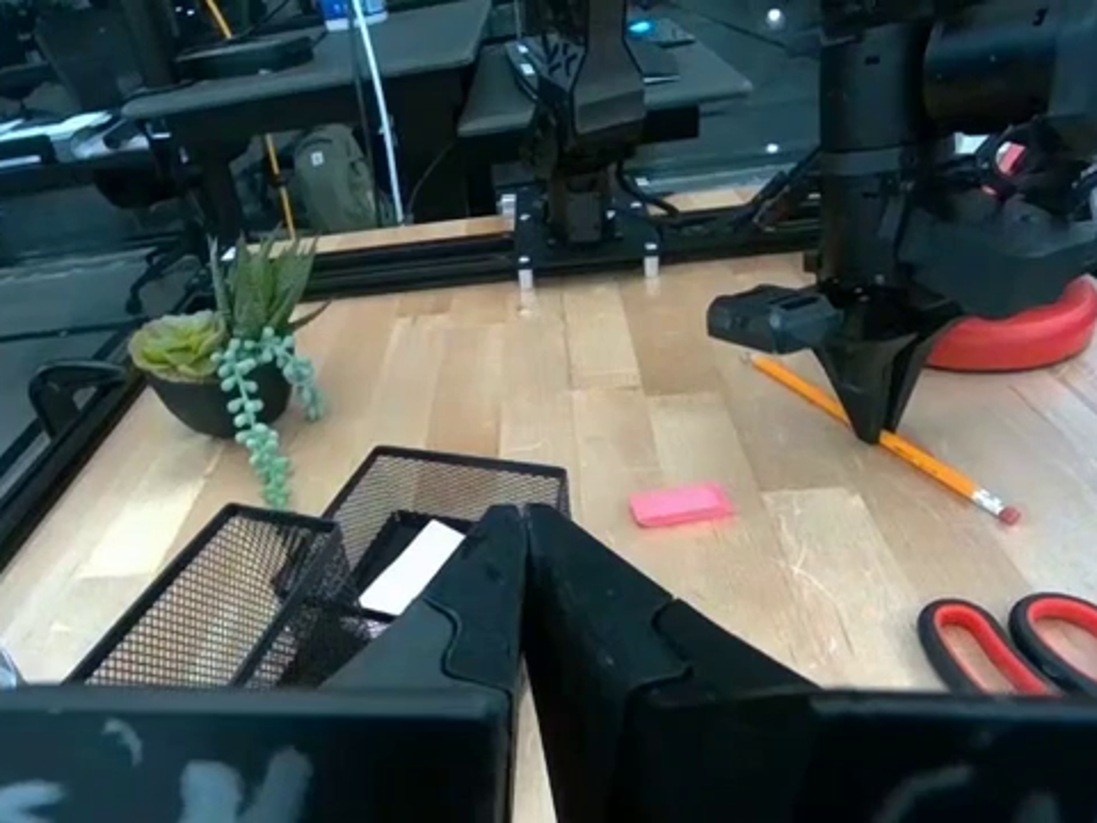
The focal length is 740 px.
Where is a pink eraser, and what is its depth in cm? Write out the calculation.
Pixel: (686, 504)
Edges: (634, 512), (727, 498)
Apparent size = √((727 - 634)² + (512 - 498)²) = 94 px
Actual size ≈ 4.8 cm
Distance from the camera = focal length × actual size / apparent size = 740 × 4.8 / 94 = 37.8 cm
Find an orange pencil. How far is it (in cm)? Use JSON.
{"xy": [947, 478], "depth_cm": 36.8}
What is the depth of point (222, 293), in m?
0.482
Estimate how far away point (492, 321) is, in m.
0.595
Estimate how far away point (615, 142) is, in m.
0.578
